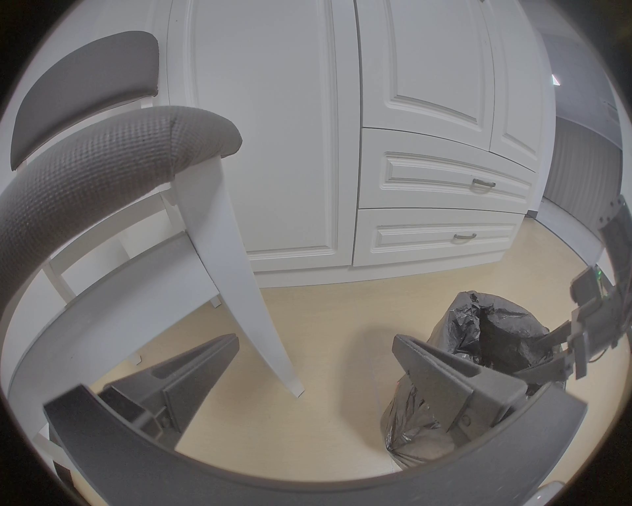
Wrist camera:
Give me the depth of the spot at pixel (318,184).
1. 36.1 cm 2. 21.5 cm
1
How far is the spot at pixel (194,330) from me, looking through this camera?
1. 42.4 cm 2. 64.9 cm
1
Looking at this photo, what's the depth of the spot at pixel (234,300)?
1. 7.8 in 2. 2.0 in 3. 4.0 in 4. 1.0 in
3
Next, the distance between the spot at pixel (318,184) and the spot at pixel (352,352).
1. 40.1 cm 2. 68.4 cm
1
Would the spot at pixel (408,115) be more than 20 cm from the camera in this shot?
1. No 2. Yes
2
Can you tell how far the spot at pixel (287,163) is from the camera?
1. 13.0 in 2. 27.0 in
1
